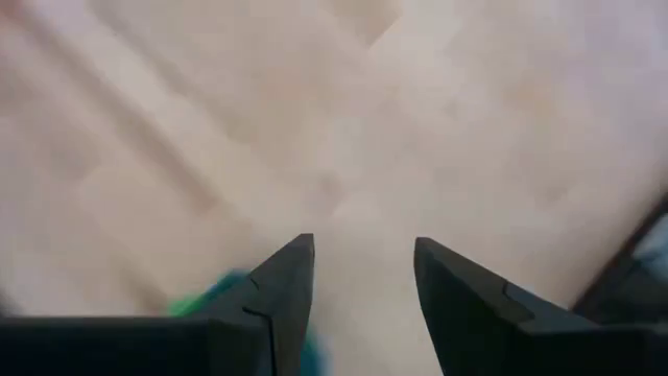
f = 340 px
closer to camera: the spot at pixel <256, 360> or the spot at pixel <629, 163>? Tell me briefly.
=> Looks like the spot at pixel <256, 360>.
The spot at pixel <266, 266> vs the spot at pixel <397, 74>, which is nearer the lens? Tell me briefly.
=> The spot at pixel <266, 266> sits closer.
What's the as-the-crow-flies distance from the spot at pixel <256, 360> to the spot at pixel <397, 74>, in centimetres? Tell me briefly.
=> Estimated: 29.8 cm.
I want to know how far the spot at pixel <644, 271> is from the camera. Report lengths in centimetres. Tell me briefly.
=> It's roughly 24.1 cm from the lens.
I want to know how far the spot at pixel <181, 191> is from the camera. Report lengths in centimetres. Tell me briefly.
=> That's 29.1 cm.
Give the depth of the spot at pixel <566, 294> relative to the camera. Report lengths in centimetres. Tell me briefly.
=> Somewhere near 28.4 cm.
